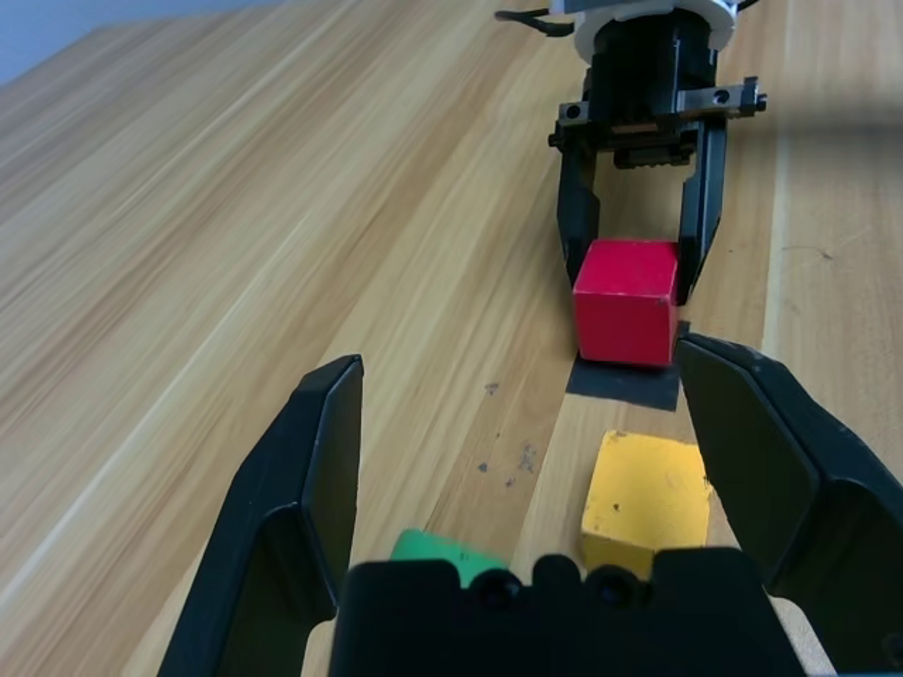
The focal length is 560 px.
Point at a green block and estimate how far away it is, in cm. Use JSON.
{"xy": [415, 543], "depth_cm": 19.0}
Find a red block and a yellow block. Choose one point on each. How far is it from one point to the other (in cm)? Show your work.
Red block: at (625, 306), depth ≈ 23.5 cm
Yellow block: at (646, 501), depth ≈ 18.2 cm
Offset across the image ≈ 6.8 cm
Depth offset = 23.5 − 18.2 = 5.3 cm
Distance = √(offset across the image² + depth offset²) = √(6.8² + 5.3²) = 8.6 cm
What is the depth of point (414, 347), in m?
0.303
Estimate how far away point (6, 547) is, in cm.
27.0
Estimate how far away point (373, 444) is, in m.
0.268
